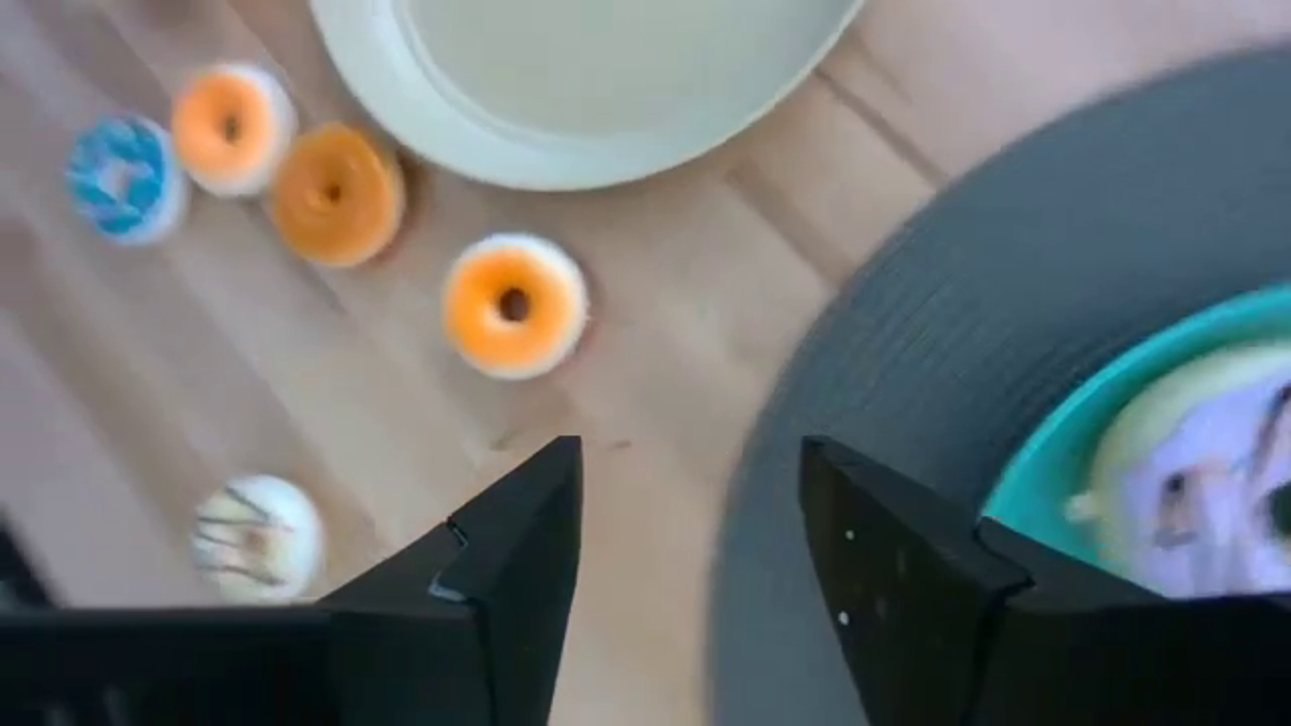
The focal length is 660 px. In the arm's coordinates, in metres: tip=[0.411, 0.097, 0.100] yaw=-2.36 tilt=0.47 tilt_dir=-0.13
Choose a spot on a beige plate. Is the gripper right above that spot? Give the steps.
Beige plate: at (549, 93)
Going straight down, the gripper lands at: (774, 417)
Offset right in the picture ≈ -0.075 m
Offset up in the picture ≈ 0.109 m
Picture right, in the arm's axes = (cos(yaw), sin(yaw)) = (cos(-2.36), sin(-2.36)) = (-0.710, -0.704)
Picture up, in the arm's axes = (-sin(yaw), cos(yaw)) = (0.704, -0.710)
Move = offset right · picture right + offset up · picture up = -0.075 · (-0.710, -0.704) + 0.109 · (0.704, -0.710) = (0.130, -0.025) m
Goal = tip + move = (0.411, 0.097) + (0.130, -0.025) = (0.541, 0.072) m
Distance to move = √(0.130² + (-0.025)²) = 0.132 m
Lined up (within 0.02 m)? 0.132 ≥ 0.02, so no
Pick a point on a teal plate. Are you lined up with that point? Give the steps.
Teal plate: at (1045, 472)
Going straight down, the gripper lands at: (774, 417)
Offset right in the picture ≈ 0.073 m
Offset up in the picture ≈ -0.012 m
Picture right, in the arm's axes = (cos(yaw), sin(yaw)) = (cos(-2.36), sin(-2.36)) = (-0.710, -0.704)
Picture up, in the arm's axes = (-sin(yaw), cos(yaw)) = (0.704, -0.710)
Move = offset right · picture right + offset up · picture up = 0.073 · (-0.710, -0.704) + (-0.012) · (0.704, -0.710) = (-0.060, -0.043) m
Goal = tip + move = (0.411, 0.097) + (-0.060, -0.043) = (0.351, 0.054) m
Distance to move = √((-0.060)² + (-0.043)²) = 0.074 m
Lined up (within 0.02 m)? 0.074 ≥ 0.02, so no
